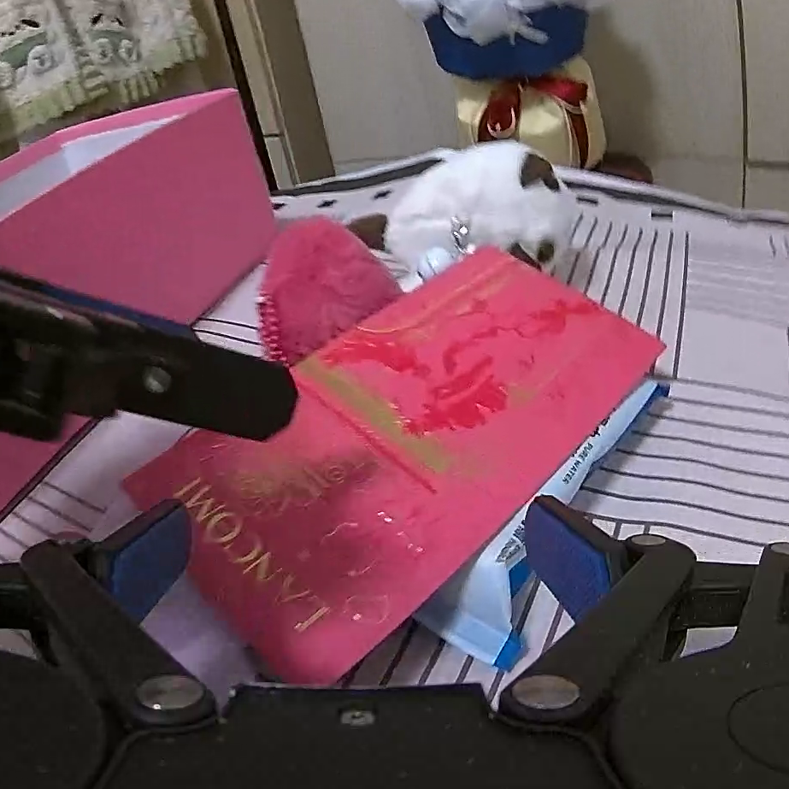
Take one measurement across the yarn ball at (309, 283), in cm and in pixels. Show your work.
Actual size: about 4.8 cm
Edges: (259, 315), (366, 247)
Size in the image = sqrt((366 - 259)^2 + (315 - 247)^2) = 127 px
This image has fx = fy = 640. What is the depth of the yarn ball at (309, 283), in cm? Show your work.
Distance = focal length * actual size / size in the image = 640 * 4.8 / 127 = 24.2 cm
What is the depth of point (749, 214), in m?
0.39
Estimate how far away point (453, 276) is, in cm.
24.8
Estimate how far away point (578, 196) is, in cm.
41.8
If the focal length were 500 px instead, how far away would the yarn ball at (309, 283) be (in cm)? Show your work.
Distance = focal length * actual size / size in the image = 500 * 4.8 / 127 = 18.9 cm
